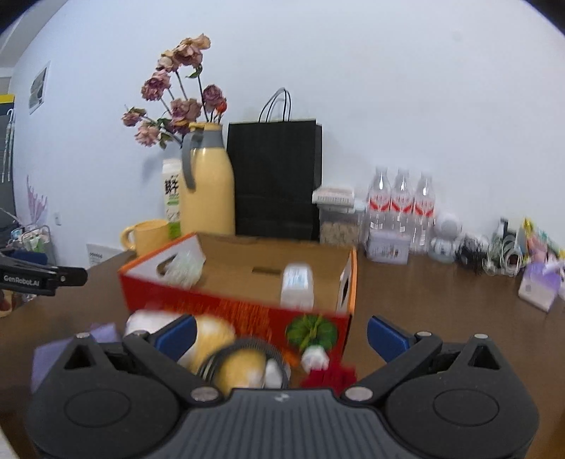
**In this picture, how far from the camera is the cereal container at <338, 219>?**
0.62 meters

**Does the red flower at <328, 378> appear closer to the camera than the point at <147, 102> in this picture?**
Yes

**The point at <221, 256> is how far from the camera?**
0.54 meters

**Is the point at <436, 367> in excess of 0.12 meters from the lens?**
No

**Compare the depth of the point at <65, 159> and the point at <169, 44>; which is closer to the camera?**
The point at <169, 44>

